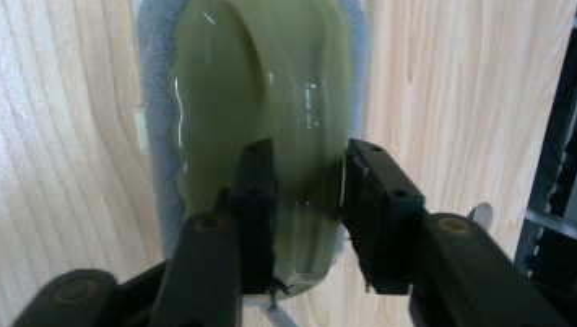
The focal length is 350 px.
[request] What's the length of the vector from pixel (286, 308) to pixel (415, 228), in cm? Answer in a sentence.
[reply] The estimated distance from pixel (415, 228) to pixel (286, 308) is 16.8 cm.
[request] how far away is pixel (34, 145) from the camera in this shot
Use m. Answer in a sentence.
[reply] Pixel (34, 145) appears at a camera distance of 0.125 m.
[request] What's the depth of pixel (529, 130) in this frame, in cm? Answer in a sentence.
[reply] The camera is separated from pixel (529, 130) by 31.5 cm.
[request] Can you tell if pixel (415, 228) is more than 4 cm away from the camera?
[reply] Yes
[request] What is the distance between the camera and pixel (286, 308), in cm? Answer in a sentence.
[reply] The depth of pixel (286, 308) is 22.3 cm.
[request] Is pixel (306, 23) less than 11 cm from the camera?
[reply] Yes
